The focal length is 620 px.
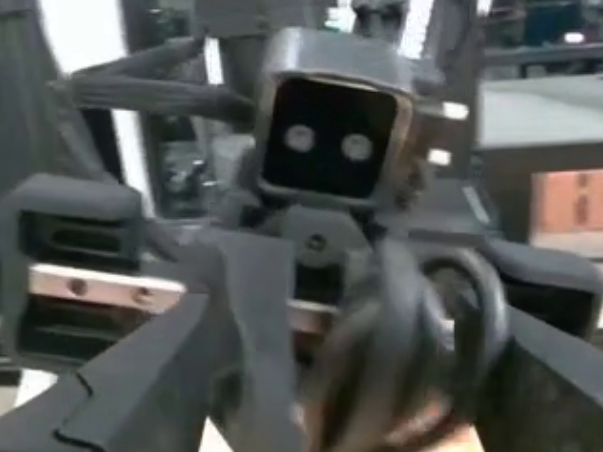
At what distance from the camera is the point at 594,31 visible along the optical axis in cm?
321.4

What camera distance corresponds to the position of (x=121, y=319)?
185 mm

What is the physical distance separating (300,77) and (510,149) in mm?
783

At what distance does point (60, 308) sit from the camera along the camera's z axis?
0.602 feet

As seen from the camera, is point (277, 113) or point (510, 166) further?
point (510, 166)

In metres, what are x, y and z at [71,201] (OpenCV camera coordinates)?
(-0.066, -0.007, 0.174)

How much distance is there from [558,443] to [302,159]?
0.123m

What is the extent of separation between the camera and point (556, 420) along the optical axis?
76mm

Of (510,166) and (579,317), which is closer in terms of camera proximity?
(579,317)

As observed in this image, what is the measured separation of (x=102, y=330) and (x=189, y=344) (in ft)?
0.367

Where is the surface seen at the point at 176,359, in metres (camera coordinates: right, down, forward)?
(-0.016, 0.017, 0.080)

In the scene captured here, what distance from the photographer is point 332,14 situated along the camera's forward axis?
0.248 meters

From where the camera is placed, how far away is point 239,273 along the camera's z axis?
0.529 ft

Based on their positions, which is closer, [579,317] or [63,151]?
[579,317]

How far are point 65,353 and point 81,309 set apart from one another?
0.047 ft

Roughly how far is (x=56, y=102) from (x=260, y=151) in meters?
0.406

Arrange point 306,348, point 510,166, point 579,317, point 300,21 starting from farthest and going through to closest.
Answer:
point 510,166
point 300,21
point 579,317
point 306,348

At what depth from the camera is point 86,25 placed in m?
3.346

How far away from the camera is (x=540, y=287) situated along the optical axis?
0.184 metres

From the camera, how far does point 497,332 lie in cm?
9.1

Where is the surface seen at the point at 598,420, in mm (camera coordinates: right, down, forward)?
(31, 21, 67)

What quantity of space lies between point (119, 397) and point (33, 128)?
20.28 inches

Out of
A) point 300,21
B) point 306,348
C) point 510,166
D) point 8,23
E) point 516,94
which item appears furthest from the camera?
point 516,94
